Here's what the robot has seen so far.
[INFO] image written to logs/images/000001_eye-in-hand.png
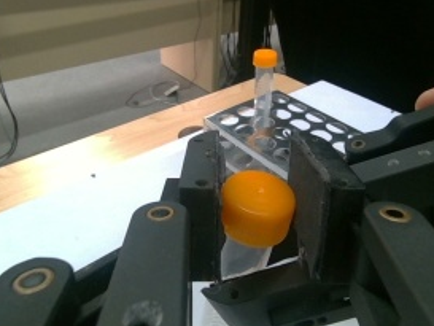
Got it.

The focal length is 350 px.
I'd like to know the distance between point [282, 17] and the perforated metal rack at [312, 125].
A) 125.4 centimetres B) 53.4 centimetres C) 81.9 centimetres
A
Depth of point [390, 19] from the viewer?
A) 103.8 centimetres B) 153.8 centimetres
A
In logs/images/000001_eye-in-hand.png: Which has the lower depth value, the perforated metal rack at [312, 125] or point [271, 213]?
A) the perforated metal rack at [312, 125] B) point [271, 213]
B
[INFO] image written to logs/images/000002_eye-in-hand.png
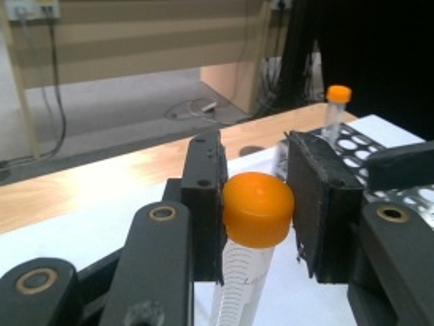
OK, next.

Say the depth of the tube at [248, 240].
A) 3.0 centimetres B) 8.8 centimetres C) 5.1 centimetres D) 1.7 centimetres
B
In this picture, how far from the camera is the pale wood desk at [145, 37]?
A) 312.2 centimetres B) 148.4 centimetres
B
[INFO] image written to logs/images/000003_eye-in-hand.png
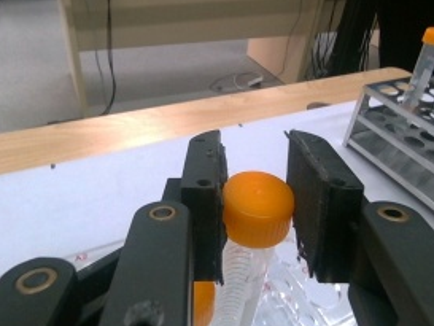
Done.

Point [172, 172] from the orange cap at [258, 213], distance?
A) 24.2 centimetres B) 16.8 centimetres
A
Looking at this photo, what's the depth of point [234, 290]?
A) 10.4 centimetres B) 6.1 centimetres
A
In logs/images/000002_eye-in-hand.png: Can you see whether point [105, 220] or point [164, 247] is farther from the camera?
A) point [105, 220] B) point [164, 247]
A
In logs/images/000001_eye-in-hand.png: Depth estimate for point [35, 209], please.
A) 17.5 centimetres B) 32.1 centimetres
B
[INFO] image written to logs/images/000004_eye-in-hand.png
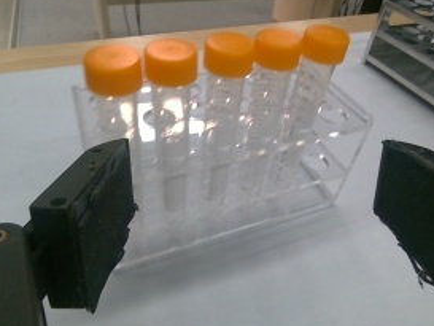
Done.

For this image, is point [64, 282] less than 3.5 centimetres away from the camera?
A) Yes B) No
B
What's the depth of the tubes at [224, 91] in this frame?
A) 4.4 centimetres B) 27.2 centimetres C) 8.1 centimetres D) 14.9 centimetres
D
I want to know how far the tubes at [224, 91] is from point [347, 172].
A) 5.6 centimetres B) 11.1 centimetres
B
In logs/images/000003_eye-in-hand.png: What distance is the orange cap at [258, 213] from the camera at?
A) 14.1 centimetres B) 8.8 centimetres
B
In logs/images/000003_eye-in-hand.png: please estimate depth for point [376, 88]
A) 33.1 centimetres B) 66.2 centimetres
A
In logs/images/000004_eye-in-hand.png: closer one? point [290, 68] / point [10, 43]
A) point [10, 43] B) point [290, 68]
B
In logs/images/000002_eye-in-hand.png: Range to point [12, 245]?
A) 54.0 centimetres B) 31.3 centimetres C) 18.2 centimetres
B
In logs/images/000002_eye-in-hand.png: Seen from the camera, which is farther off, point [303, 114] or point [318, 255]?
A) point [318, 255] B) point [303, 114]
B
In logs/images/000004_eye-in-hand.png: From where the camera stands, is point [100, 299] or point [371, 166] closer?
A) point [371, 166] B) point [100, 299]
B
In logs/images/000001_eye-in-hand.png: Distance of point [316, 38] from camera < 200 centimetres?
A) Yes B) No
A
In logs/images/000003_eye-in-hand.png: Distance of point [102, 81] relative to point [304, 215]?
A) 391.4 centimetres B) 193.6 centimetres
B
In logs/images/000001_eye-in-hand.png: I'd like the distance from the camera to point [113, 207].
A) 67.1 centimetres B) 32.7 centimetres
B
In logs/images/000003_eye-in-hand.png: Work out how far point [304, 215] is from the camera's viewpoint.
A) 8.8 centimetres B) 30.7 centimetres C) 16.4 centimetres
A
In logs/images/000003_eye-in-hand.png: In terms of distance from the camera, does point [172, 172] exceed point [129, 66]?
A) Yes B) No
B
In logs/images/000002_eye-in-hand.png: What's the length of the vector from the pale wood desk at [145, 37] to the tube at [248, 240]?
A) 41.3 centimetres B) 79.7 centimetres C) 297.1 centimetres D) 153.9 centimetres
D
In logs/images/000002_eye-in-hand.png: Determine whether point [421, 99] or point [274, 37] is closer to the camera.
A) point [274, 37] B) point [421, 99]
B
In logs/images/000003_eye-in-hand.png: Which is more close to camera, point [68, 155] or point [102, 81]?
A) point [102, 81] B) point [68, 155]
B
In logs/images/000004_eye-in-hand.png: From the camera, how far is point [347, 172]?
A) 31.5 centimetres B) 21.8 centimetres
B
